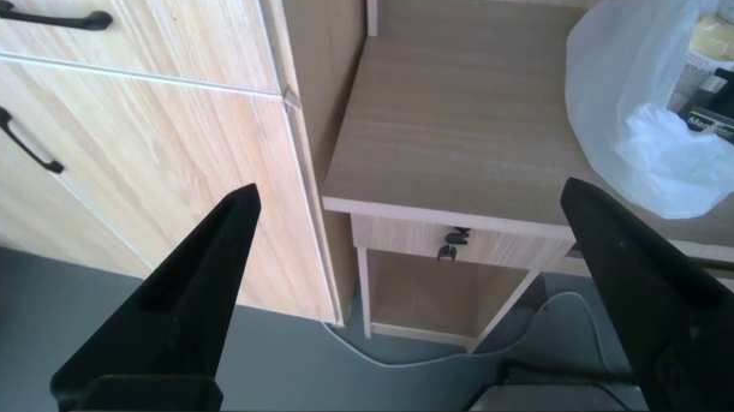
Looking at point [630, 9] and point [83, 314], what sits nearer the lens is point [630, 9].
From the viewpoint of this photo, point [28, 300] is 45.6 inches away.
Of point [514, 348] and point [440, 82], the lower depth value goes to point [440, 82].
